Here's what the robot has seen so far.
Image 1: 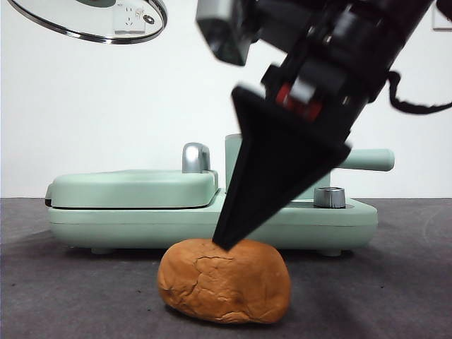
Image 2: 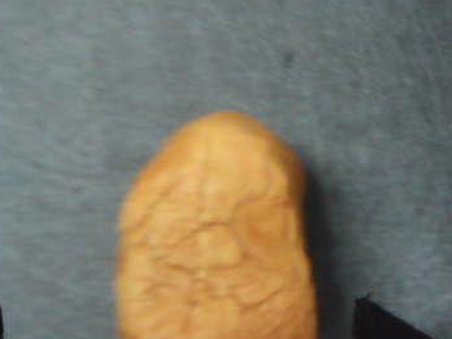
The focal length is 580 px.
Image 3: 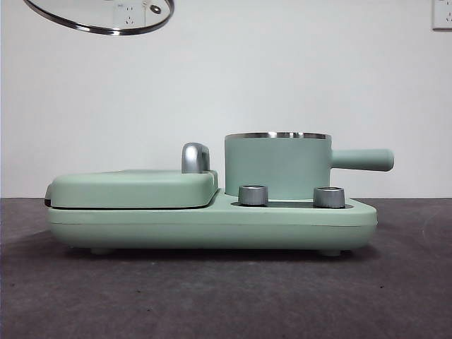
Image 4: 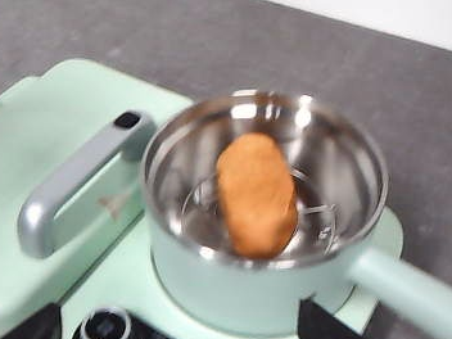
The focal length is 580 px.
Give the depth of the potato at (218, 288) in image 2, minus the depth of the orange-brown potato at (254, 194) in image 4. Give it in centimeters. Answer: -22.4cm
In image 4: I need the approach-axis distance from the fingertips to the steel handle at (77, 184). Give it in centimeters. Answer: 26.3cm
